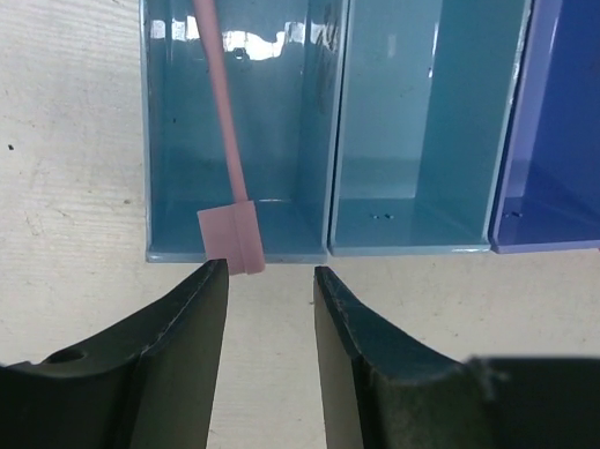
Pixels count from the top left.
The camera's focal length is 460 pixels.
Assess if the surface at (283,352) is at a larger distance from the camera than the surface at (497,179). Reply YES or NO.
YES.

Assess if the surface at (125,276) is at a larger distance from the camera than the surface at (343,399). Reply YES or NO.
YES.

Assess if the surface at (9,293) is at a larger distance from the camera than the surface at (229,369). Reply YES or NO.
NO.

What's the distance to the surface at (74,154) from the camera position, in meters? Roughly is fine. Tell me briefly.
Somewhere near 0.23 m.

